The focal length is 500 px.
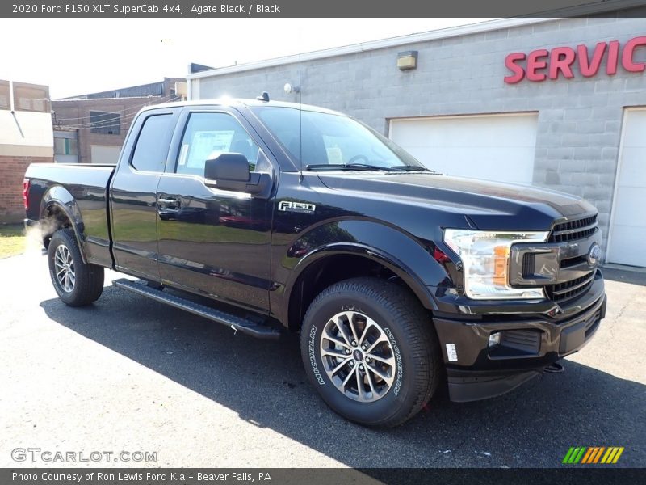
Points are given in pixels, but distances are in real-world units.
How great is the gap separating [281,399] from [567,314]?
1.89 meters

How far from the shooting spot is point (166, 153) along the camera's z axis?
4.28 metres

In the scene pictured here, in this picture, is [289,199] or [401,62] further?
[401,62]

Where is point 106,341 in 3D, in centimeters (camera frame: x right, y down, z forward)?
(-192, 88, 442)

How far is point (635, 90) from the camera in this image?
766 centimetres

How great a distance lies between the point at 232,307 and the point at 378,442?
2.31 meters

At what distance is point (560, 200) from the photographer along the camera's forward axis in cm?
304

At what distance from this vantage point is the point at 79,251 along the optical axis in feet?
16.8

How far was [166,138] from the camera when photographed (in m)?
4.35

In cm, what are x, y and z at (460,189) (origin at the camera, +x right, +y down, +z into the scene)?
(81, -31, 292)

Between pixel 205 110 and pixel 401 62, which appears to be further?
pixel 401 62

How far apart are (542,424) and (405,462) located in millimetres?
1030

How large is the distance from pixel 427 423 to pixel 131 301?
12.6ft

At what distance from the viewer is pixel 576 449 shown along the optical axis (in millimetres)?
2893

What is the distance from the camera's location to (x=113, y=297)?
584cm

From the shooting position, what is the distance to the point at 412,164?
4.25m

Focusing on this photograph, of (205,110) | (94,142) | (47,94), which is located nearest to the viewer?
(205,110)

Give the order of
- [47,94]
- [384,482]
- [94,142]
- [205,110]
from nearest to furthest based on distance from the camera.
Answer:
[384,482]
[205,110]
[47,94]
[94,142]

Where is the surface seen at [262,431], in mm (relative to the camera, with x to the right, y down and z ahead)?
(-365, 1143, 3021)

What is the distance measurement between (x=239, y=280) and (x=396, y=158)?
1.66m

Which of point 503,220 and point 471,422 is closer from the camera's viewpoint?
point 503,220

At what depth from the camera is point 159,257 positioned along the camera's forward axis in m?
4.21

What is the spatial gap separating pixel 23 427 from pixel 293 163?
92.3 inches
